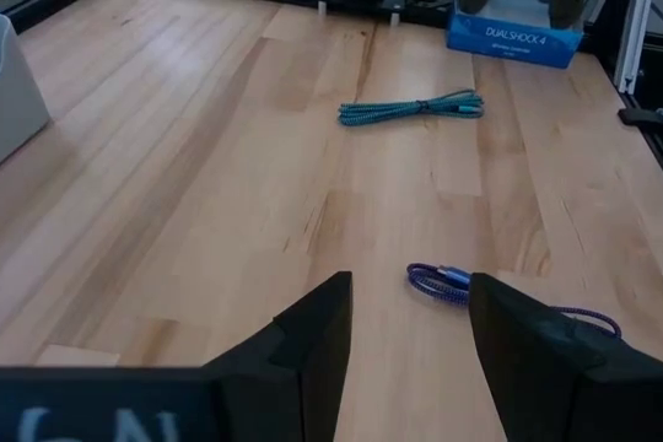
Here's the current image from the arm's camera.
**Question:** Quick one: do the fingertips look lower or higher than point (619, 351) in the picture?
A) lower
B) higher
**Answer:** B

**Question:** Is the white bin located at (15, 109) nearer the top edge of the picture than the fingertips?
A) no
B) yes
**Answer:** B

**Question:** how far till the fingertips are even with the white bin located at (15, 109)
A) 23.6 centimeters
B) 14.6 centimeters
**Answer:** A

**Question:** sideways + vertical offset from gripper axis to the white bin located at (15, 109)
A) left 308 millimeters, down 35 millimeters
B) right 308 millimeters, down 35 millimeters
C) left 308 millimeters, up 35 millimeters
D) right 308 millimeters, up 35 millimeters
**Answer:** C

